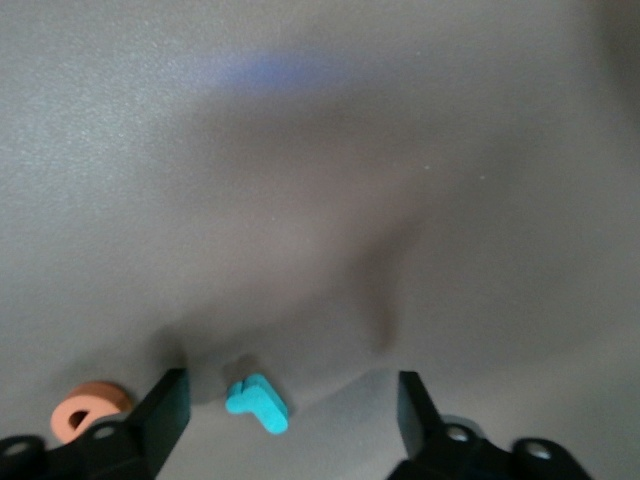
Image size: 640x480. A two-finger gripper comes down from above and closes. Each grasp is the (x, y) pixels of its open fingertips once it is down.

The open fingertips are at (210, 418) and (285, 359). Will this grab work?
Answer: Yes

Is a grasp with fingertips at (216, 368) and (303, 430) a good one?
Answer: Yes

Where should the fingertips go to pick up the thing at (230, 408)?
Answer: [[237, 430], [291, 365]]

